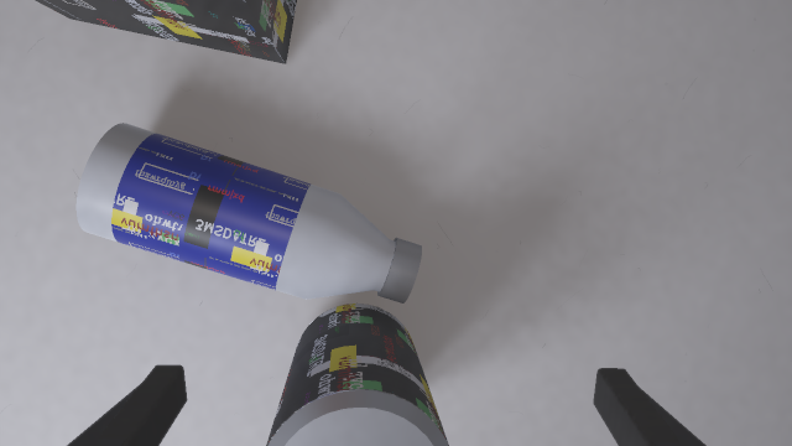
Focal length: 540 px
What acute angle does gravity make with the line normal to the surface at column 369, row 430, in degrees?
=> 0°.
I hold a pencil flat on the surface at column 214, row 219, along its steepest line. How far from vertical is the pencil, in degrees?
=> 88°.
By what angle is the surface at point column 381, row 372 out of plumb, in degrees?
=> 0°.
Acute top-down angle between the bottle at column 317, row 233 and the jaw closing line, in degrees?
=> 18°.
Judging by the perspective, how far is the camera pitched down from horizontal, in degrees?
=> 83°.
